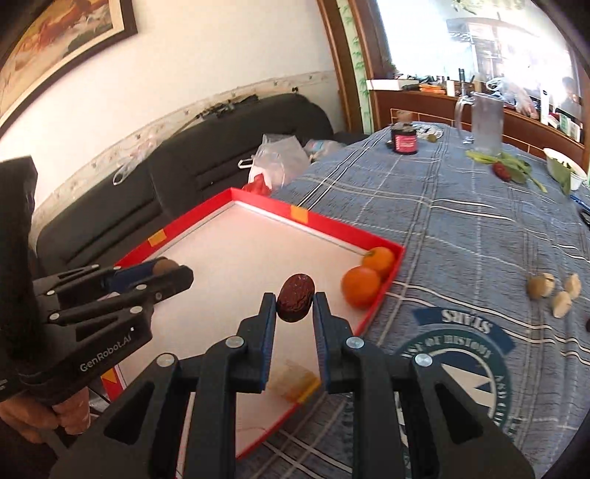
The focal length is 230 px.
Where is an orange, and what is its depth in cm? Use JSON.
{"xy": [361, 283], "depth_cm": 16.0}
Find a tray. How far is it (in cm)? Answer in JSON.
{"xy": [242, 243], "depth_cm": 25.8}
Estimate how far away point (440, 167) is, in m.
0.328
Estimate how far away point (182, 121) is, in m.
0.996
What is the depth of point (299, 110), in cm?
112.4
